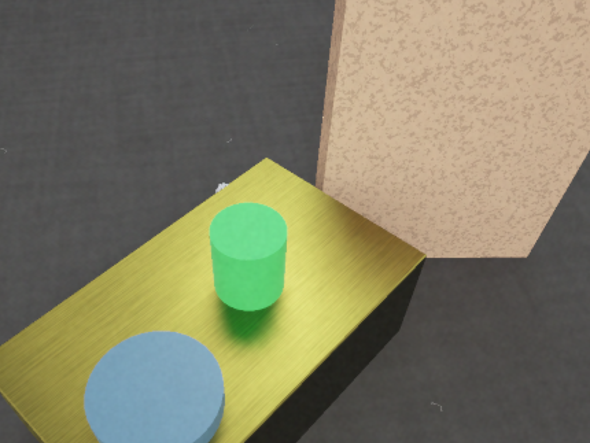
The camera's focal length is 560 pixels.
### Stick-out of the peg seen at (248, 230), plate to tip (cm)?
2.4 centimetres

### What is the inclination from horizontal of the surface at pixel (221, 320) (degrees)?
0 degrees

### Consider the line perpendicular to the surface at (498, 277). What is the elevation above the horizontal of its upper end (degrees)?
90 degrees

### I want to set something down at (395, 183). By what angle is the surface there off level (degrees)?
90 degrees

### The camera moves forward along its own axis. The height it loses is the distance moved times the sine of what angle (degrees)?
46 degrees

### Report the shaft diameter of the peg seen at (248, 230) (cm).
2.2 centimetres

